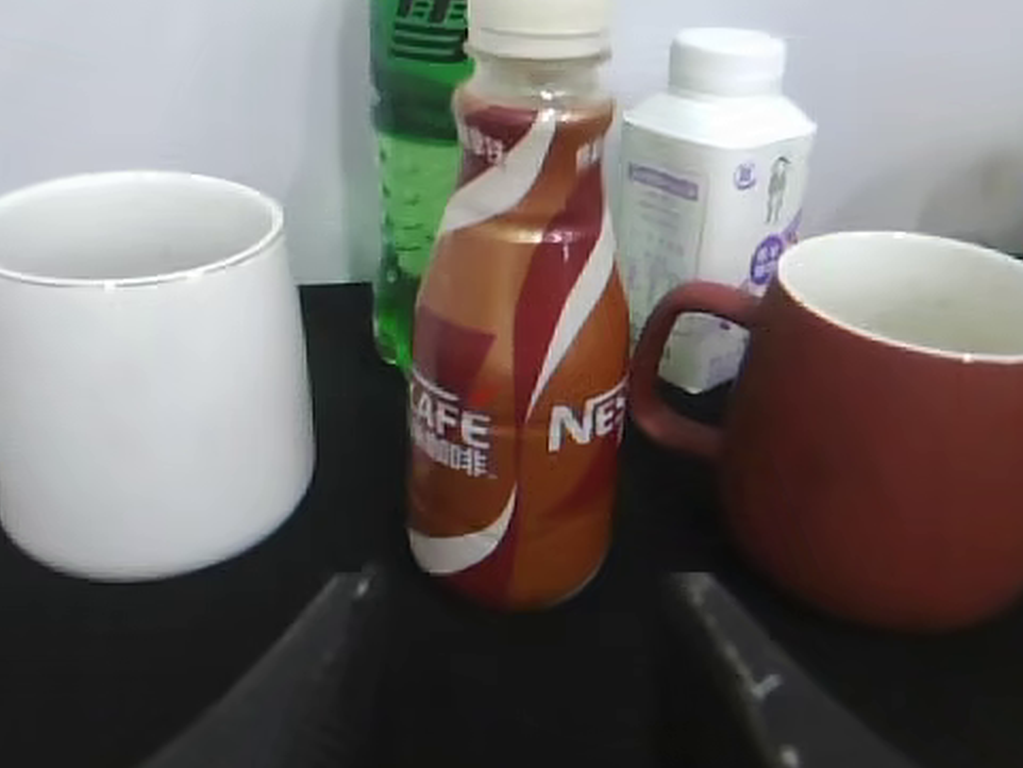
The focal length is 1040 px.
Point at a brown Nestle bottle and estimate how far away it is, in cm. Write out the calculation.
Pixel: (522, 298)
Opposite edges: (423, 276), (621, 286)
Span in pixels = √((621 - 423)² + (286 - 276)²) = 198 px
Actual span ≈ 4.7 cm
Distance from the camera = focal length · actual span / span in pixels = 1040 · 4.7 / 198 = 24.7 cm
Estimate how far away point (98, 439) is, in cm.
26.0
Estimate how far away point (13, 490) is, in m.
0.274
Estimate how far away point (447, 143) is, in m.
0.329
